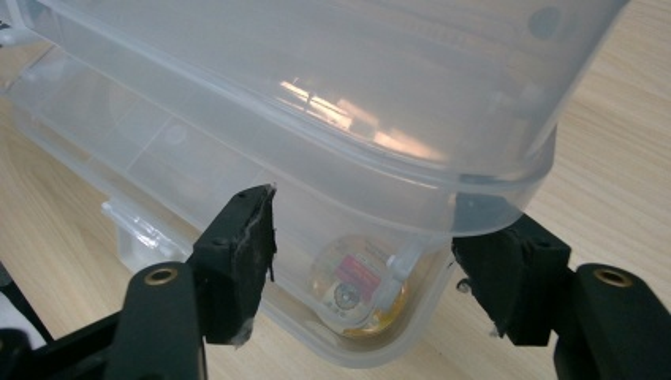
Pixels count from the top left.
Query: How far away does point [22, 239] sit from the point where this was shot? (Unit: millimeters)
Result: 320 mm
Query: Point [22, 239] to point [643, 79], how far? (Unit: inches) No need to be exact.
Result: 23 in
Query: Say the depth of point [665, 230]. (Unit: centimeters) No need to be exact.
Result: 25 cm
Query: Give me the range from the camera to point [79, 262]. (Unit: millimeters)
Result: 302 mm
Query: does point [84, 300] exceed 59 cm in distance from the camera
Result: no
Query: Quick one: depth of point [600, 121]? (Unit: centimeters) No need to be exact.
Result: 30 cm
